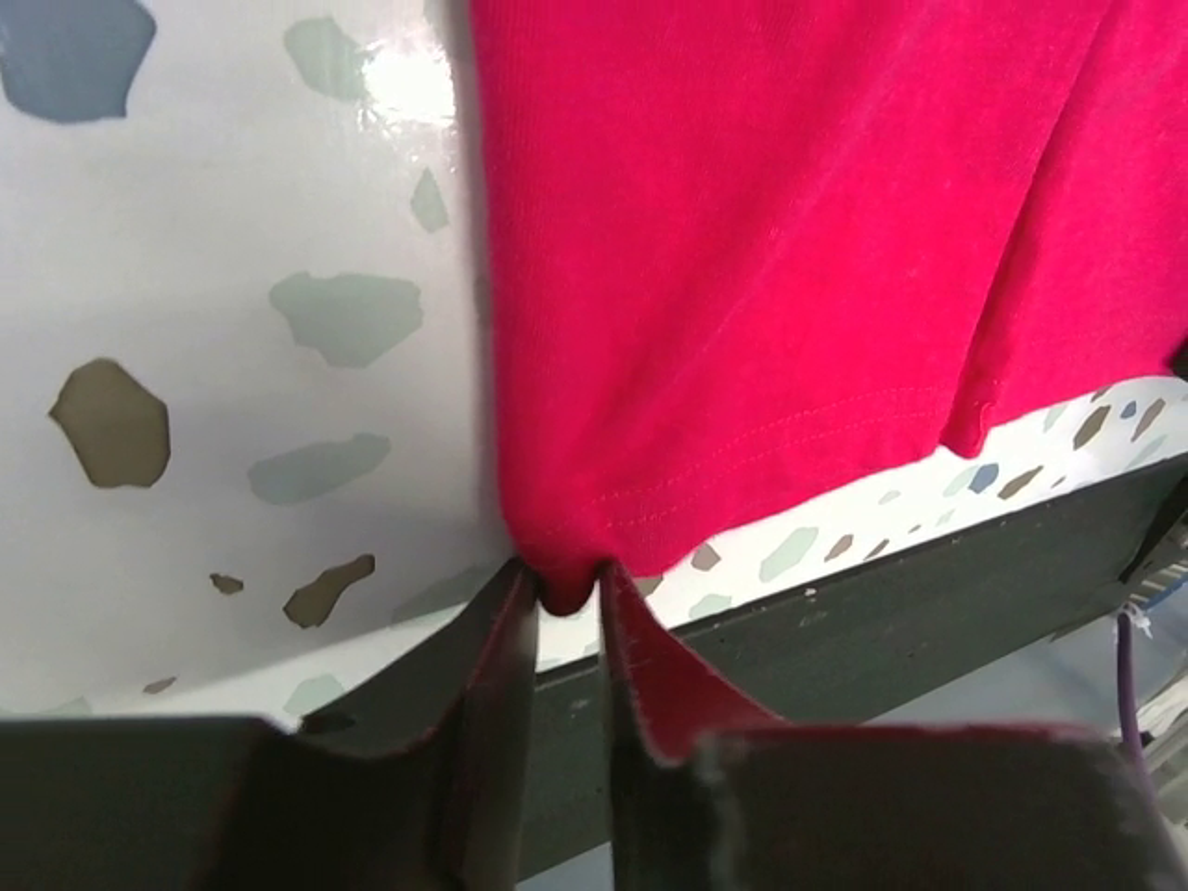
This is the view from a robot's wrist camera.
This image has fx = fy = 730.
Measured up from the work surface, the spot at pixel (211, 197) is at 0 millimetres.
